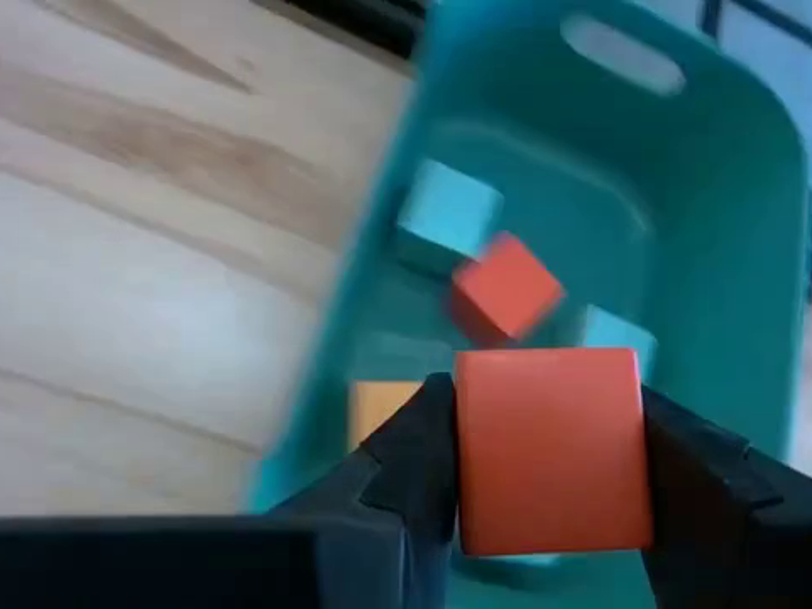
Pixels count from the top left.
In photo terms, if a rope tied to the red cube at (547, 447) is pulled rightwards, does the red cube at (547, 447) move toward the centre or away from the centre?

away from the centre

Suppose I mirror this picture across its vertical axis. Would the red cube at (547, 447) then appear on the right or left?

left

